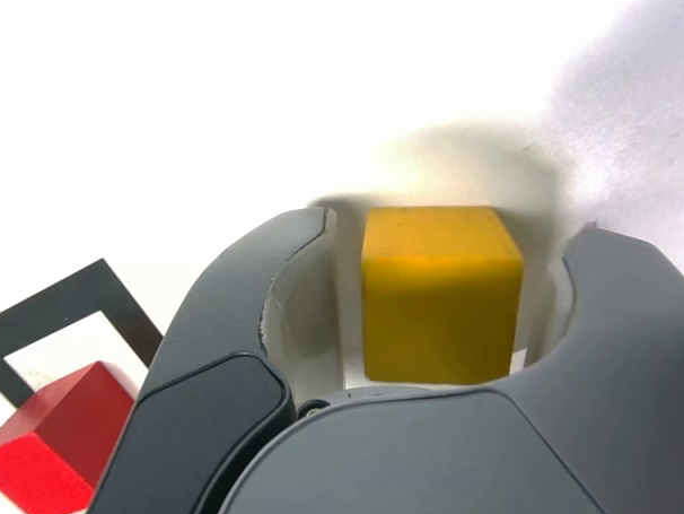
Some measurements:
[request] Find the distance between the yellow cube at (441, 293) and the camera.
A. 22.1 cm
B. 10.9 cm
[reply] B
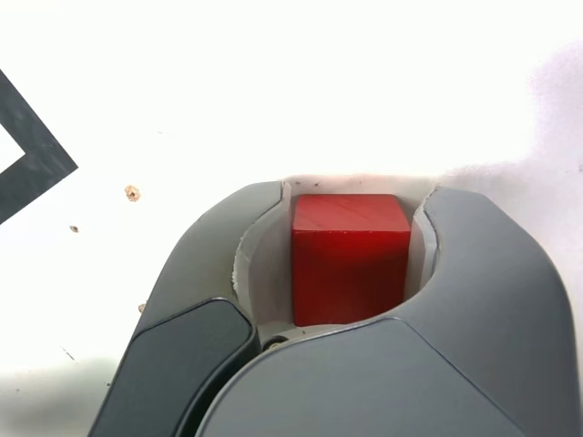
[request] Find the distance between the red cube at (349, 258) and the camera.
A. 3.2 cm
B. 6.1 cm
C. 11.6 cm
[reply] C
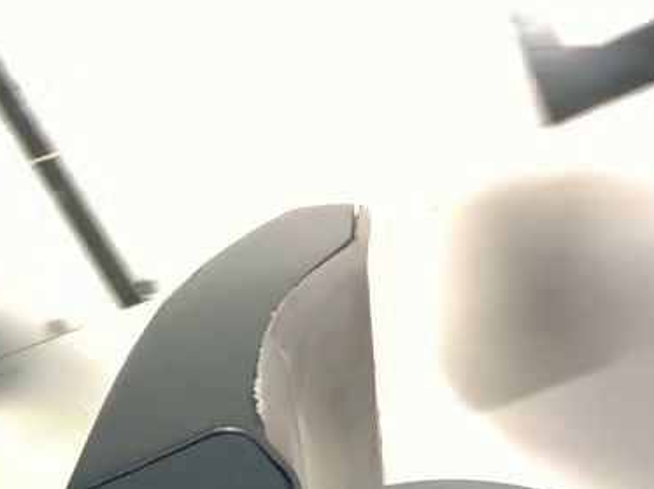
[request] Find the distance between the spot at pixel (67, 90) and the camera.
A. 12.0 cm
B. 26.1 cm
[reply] B
